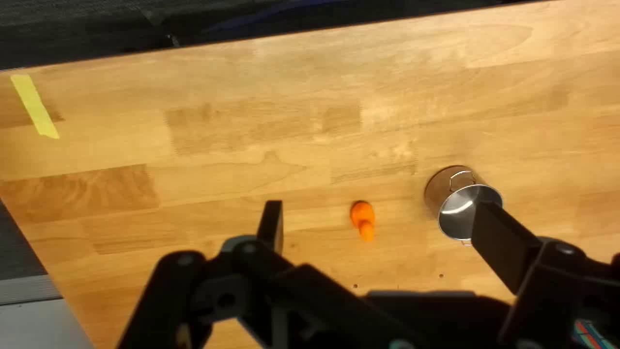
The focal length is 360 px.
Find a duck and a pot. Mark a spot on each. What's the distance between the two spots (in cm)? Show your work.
Duck: pixel (363, 218), depth: about 55.5 cm
Pot: pixel (442, 189), depth: about 53.1 cm
Offset in the image plane: about 12.5 cm
Depth offset = 55.5 - 53.1 = 2.4 cm
Total distance = sqrt(offset in the image plane^2 + depth offset^2) = sqrt(12.5^2 + 2.4^2) = 12.7 cm
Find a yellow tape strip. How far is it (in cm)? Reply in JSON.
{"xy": [35, 106], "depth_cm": 47.3}
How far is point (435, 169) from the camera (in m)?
0.55
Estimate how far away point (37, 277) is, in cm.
165.1
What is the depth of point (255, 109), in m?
0.49
